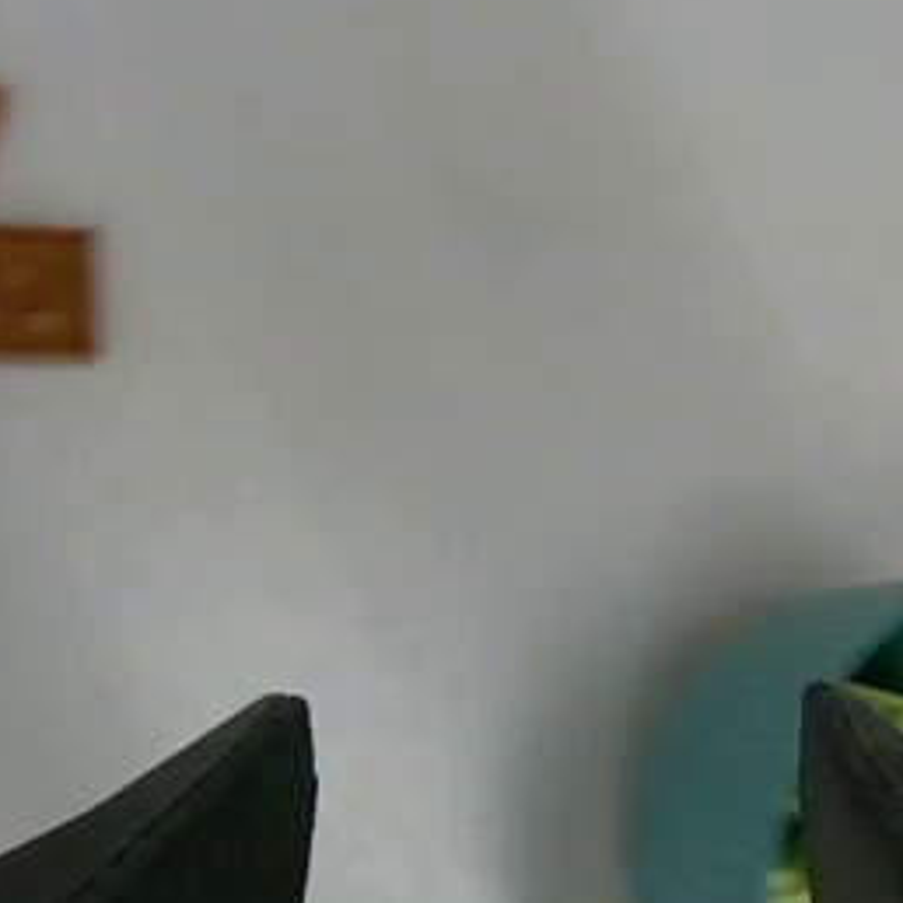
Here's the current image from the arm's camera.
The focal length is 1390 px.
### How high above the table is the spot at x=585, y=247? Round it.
around 0 inches

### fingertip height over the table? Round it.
around 8 inches

